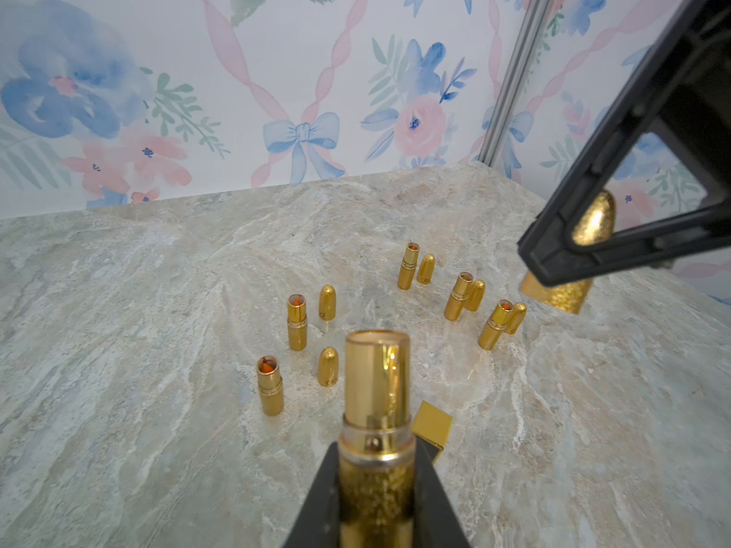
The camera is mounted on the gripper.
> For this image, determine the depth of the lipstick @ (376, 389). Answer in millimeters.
71
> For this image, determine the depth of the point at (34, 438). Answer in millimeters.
238
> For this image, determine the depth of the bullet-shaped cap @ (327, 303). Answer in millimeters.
339
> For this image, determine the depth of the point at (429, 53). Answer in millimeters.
595
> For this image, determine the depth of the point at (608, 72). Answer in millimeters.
565
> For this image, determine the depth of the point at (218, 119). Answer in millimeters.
491
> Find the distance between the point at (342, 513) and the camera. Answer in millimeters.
67
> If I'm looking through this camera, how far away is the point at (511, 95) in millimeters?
716
